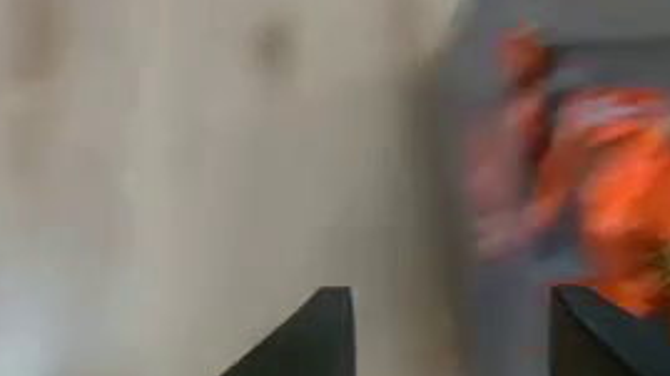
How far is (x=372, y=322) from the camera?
23.5cm

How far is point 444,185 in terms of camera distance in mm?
241

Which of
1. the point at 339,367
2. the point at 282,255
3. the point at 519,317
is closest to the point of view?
the point at 339,367

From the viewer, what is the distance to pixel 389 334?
23.6 cm

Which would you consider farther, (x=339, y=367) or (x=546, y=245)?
(x=546, y=245)

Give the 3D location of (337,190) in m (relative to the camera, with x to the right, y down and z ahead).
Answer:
(0.001, 0.001, 0.241)

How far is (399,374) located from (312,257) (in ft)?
0.138

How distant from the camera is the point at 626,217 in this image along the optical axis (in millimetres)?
236

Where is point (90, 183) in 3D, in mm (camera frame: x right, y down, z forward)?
(-67, -1, 229)

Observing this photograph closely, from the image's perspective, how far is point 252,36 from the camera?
0.245 meters

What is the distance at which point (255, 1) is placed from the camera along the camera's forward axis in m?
0.247

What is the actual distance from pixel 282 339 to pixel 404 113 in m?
0.169

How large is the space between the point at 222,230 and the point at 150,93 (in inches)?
1.75

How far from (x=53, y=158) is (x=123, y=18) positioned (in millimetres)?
45

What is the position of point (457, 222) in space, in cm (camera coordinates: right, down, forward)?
(3.6, 1.0, 23.4)

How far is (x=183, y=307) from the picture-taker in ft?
0.746

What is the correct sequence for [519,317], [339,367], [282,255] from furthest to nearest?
[282,255], [519,317], [339,367]

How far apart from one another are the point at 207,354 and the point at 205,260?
2.6 cm

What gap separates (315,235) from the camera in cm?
23.7

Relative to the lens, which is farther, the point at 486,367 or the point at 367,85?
the point at 367,85

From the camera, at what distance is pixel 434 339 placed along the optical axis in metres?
0.238

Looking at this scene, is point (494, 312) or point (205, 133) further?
point (205, 133)

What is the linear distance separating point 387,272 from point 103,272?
7.9 centimetres
